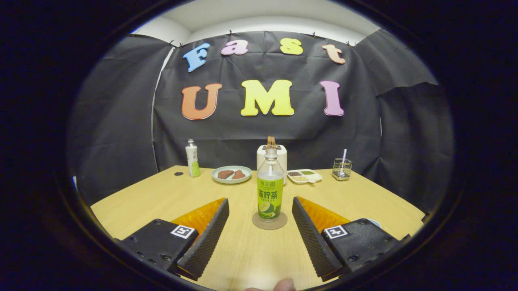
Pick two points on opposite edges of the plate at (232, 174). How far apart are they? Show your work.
True size ≈ 19.8 cm
Opposite edges: (211, 175), (251, 175)
Size in pixels = 251 - 211 = 40 px
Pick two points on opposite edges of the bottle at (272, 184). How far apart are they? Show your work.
True size ≈ 5.7 cm
Opposite edges: (257, 184), (283, 184)
Size in pixels = 283 - 257 = 26 px
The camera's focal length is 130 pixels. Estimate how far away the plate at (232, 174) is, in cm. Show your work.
Distance from the camera = focal length × true size / size in pixels = 130 × 19.8 / 40 = 64.3 cm
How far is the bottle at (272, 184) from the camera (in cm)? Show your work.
Distance from the camera = focal length × true size / size in pixels = 130 × 5.7 / 26 = 28.5 cm
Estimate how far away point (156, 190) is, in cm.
38.5
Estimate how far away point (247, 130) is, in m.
0.792
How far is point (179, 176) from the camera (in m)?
0.583
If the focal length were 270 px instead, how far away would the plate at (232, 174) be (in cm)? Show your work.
Distance from the camera = focal length × true size / size in pixels = 270 × 19.8 / 40 = 133.7 cm
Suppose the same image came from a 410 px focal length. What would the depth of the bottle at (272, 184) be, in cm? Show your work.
Distance from the camera = focal length × true size / size in pixels = 410 × 5.7 / 26 = 89.9 cm
